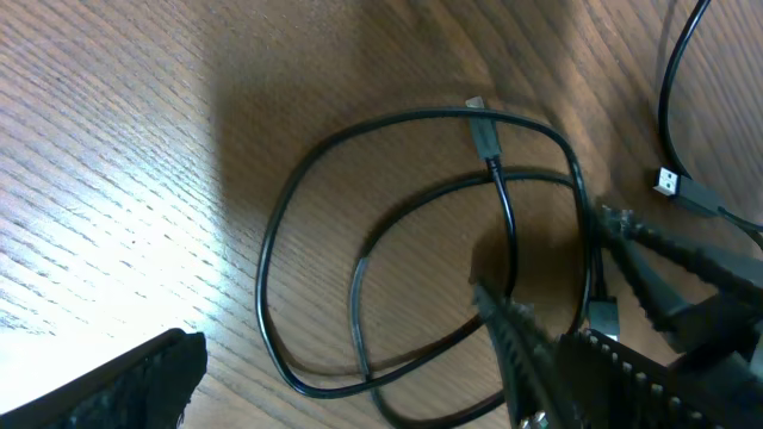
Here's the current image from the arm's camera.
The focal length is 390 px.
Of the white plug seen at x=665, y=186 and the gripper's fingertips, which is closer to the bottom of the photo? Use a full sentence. The gripper's fingertips are nearer the bottom of the photo than the white plug seen at x=665, y=186.
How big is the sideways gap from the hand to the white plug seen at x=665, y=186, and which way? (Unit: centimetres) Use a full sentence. The lateral offset of the white plug seen at x=665, y=186 from the gripper fingertips is 16 centimetres to the right.
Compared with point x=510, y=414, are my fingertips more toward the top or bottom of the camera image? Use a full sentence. The fingertips are nearer the top of the camera image than point x=510, y=414.
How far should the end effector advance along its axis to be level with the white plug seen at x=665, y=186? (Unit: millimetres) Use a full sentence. Moving straight along its axis, the tool tip reaches the level of the white plug seen at x=665, y=186 after 129 millimetres.
